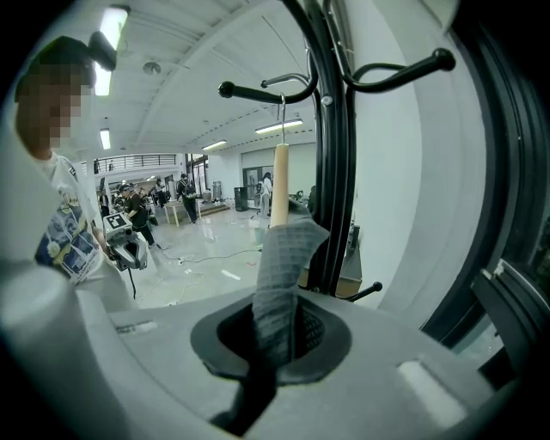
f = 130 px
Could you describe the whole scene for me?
This is a fisheye view of a large, bright indoor room with white walls, a shiny floor and long ceiling lights. A black stand with curved hooks is close to the camera, with a light wooden piece hanging from a metal hook and grey checked material near it. A person in a printed white T-shirt stands on the left, and more people and equipment are farther back.
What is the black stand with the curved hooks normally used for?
Hanging coats and other clothes
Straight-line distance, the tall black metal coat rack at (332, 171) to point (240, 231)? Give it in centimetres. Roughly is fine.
323 centimetres
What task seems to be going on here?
The gripper seems to be handling a hanger at a black coat stand.
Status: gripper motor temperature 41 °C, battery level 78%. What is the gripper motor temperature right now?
41 °C
